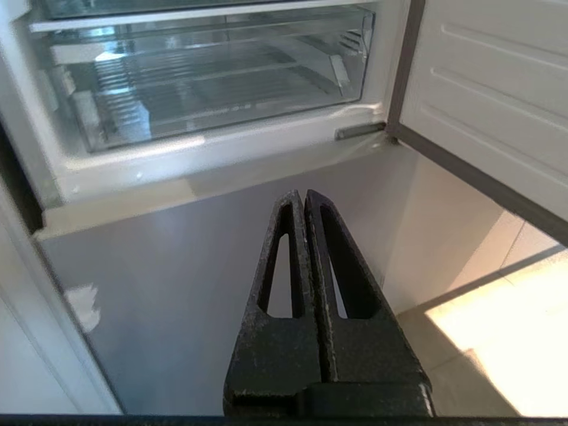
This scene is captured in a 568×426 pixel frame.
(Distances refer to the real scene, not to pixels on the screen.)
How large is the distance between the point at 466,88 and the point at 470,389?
96.5cm

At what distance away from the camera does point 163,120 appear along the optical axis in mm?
530

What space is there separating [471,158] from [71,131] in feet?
1.70

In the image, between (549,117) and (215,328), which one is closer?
(549,117)

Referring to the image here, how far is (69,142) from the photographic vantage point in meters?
0.49

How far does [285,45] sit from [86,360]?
67.5 cm

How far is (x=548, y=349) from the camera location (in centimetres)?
121.9

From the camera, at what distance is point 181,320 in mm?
649

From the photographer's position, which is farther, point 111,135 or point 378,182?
point 378,182

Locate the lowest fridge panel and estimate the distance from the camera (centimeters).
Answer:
(174,284), 59.5 centimeters

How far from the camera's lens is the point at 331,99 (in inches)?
25.06

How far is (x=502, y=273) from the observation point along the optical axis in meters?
1.41

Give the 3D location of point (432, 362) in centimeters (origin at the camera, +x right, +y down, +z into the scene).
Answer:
(44.5, 45.3, 116.9)

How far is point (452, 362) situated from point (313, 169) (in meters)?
0.91

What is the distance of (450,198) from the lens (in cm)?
89.2

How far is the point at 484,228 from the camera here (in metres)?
1.10

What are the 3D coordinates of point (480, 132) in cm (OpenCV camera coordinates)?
(24.4, -10.0, 48.5)
